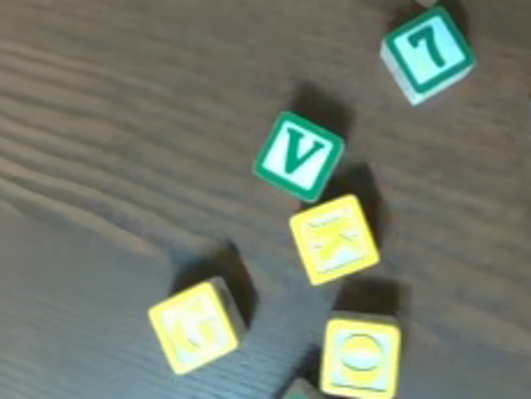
If someone behind the camera can't find the yellow cube @ [330, 226], should I say check to the right or left of the green-topped cube @ [427, 59]? Answer in JSON. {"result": "left"}
If this photo were flipped top to bottom, which half would the green-topped cube @ [427, 59] appear in, right or left? Answer in JSON. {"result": "right"}
If objects in the photo were listed from top to bottom, which of the yellow-topped end cube @ [360, 339] or the green-topped cube @ [427, 59] would come later? Answer in JSON. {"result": "the yellow-topped end cube"}
